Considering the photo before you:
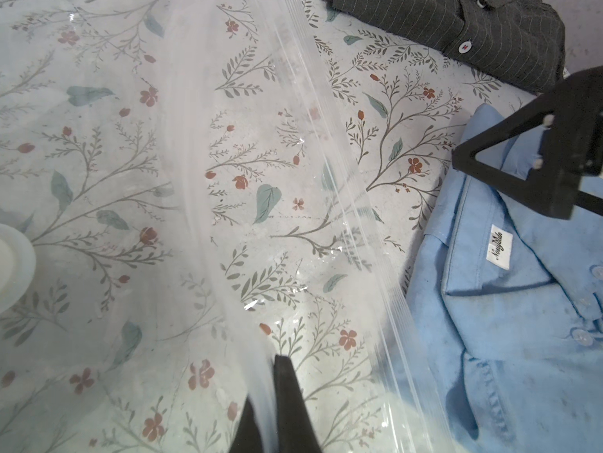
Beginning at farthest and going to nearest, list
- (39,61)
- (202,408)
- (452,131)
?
1. (452,131)
2. (39,61)
3. (202,408)

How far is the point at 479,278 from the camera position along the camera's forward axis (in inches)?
8.76

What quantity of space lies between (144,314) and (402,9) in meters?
0.362

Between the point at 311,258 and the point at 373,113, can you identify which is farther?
the point at 373,113

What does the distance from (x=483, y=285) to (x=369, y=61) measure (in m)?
0.219

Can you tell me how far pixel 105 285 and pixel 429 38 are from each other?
15.18 inches

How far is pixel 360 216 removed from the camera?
0.715 feet

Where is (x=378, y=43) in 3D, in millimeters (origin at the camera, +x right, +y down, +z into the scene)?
(80, -181, 281)

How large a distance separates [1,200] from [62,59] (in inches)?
4.42

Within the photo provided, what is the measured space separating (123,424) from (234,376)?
2.56 inches

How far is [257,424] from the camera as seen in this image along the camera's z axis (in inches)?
2.40

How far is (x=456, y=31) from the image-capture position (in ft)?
0.983

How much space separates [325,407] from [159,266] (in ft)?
0.474

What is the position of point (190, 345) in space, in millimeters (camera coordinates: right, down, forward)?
(-71, 71, 163)

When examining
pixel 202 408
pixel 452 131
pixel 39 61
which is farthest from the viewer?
pixel 452 131

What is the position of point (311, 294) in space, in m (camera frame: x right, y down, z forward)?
(0.006, 0.046, 0.194)

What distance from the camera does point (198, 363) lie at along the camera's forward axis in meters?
0.161

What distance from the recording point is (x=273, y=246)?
7.59 inches

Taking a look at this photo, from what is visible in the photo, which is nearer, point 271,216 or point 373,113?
point 271,216

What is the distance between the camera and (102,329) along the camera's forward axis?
0.152 m

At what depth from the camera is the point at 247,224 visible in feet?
0.631

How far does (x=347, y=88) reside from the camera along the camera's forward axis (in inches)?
9.91
